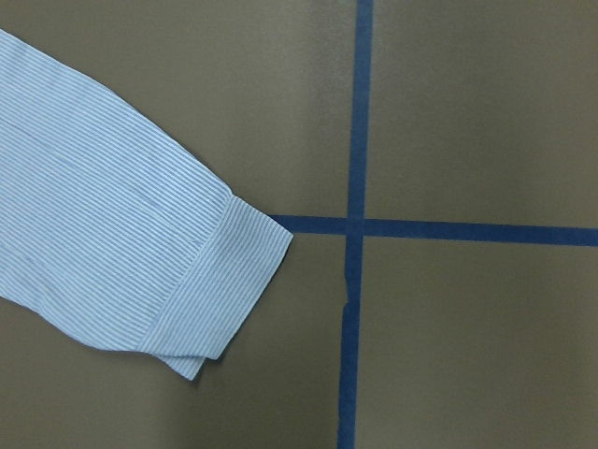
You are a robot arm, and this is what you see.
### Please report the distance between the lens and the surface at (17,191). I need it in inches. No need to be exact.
11in.

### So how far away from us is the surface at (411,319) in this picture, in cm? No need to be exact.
24cm.

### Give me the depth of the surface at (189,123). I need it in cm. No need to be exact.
27cm.

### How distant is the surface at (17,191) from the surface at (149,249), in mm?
95mm.

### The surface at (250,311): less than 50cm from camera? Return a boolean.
True

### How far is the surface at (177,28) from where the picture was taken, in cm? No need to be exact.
27cm.

